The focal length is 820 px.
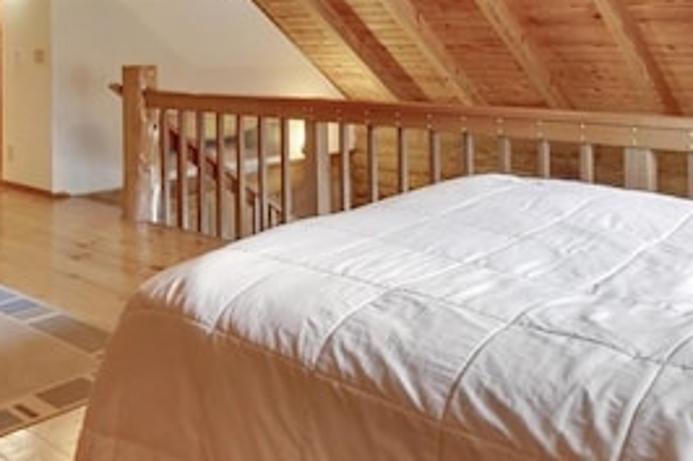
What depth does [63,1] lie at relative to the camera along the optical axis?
242 inches

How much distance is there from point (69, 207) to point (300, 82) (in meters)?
2.94

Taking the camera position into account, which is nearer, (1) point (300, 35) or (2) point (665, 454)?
(2) point (665, 454)

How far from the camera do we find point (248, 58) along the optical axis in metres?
7.52

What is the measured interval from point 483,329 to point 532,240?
0.56 m

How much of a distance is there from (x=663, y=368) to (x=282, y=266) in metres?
0.70

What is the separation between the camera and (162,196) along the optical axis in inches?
200

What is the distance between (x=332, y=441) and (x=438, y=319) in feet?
0.80

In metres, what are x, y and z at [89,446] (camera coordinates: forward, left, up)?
(1.64, 0.48, -0.40)

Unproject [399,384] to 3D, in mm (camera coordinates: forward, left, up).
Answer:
(1220, -78, -215)

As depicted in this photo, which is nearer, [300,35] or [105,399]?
[105,399]

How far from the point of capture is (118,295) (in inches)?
152

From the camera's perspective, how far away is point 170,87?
6.81m

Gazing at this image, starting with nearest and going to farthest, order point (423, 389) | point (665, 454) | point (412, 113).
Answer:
point (665, 454), point (423, 389), point (412, 113)

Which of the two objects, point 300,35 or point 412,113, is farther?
point 300,35

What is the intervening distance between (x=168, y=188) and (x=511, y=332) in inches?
161

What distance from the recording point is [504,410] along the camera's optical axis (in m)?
1.13

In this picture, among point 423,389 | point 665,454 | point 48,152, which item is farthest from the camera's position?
point 48,152

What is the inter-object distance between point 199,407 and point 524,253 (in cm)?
70

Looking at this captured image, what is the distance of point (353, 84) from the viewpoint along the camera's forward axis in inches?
314

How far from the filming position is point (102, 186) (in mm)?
6668

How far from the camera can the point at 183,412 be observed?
1.48 meters

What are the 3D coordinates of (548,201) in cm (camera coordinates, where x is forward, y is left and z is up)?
(211, -52, 8)
